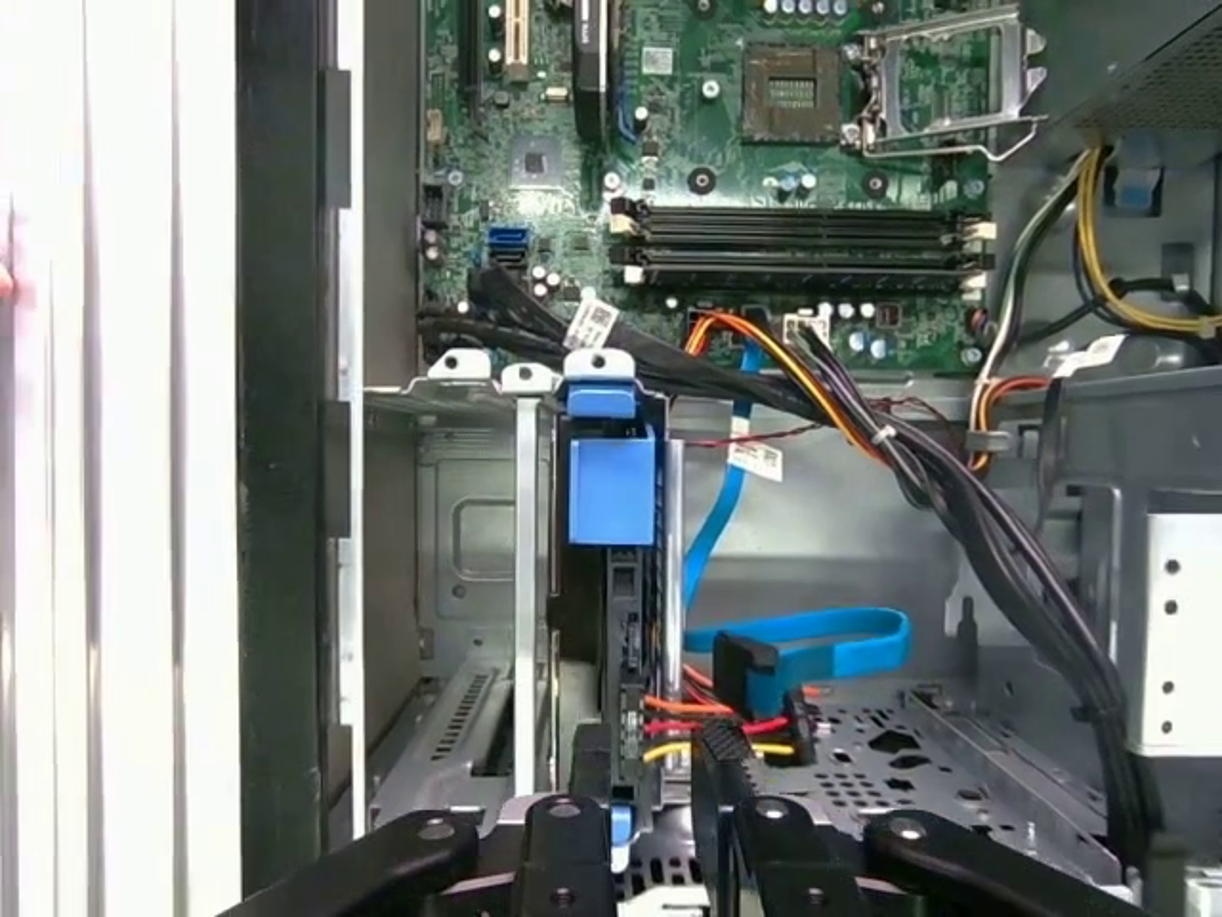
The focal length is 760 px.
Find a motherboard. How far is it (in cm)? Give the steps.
Position in the image: (655, 157)
Endpoints: (423, 177), (988, 187)
Size in pixels = √((988 − 423)² + (187 − 177)²) = 565 px
Real size ≈ 24.5 cm
Distance = focal length × real size / size in pixels = 760 × 24.5 / 565 = 33.0 cm
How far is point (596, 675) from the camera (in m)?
0.196
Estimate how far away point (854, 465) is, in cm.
35.1
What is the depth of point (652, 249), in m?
0.324
